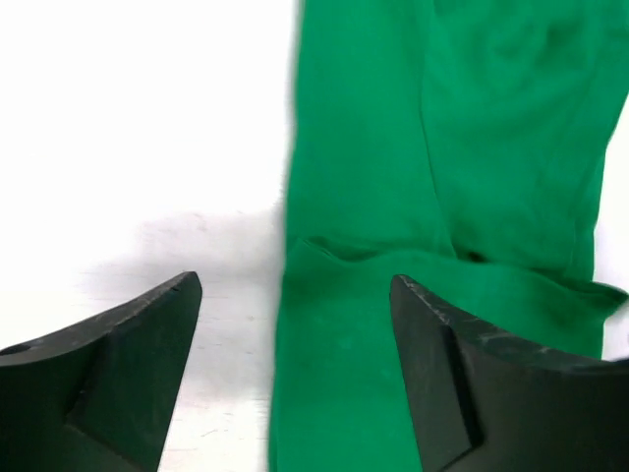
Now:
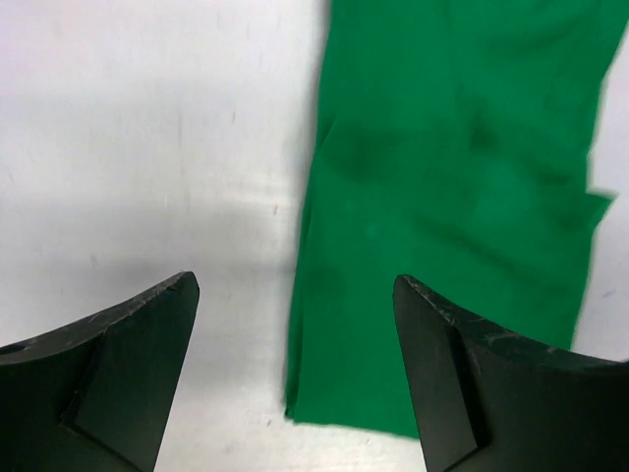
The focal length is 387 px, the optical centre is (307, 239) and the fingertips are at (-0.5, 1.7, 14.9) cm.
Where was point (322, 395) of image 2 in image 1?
out of view
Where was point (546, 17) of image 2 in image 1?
[532, 96]
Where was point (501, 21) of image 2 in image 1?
[481, 106]
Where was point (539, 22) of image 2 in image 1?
[524, 103]
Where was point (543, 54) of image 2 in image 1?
[531, 137]
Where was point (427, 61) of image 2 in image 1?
[400, 158]
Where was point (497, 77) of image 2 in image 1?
[479, 169]
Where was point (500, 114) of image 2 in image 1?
[484, 211]
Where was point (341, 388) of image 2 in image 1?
out of view
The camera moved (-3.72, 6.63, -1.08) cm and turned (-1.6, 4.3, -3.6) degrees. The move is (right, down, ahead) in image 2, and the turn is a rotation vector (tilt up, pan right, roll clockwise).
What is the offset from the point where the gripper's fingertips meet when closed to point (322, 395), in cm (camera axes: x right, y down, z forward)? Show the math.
Same point in image 1: out of view, so can't triangulate
Depth by eye ≈ 24.6 cm
Right of the camera = (x − centre x) × depth / focal length = (322 − 307) × 24.6 / 387 = 1.0 cm
Down from the camera = (y − centre y) × depth / focal length = (395 − 239) × 24.6 / 387 = 9.9 cm
Offset = (right, down, depth) − fingertips = (1.0, 9.9, 24.6) − (-0.5, 1.7, 14.9) = (1.5, 8.2, 9.7) cm
Between the fingers? no
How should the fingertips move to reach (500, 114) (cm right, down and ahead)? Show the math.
Same point in image 1: (484, 211)
Lens distortion: small
With the camera's turn undone = (484, 211) rotated by (1.6, -4.3, 3.6) degrees = (452, 211)
Shift in y = 211 − 114 = 97 px
Pixels from centre = 211 − 239 = -28 px
Depth = (focal length × move down − pixels from centre × move ahead) / shift = (387 × 6.63 − (-28) × (-1.08)) / 97 = (2565.81 − 30.24) / 97 = 2535.57 / 97 = 26.1 cm
Right of the camera ≈ 13.2 cm
Down from the camera ≈ -8.6 cm
Offset = (right, down, depth) − fingertips = (13.2, -8.6, 26.1) − (-0.5, 1.7, 14.9) = (13.7, -10.3, 11.2) cm
Between the fingers? no
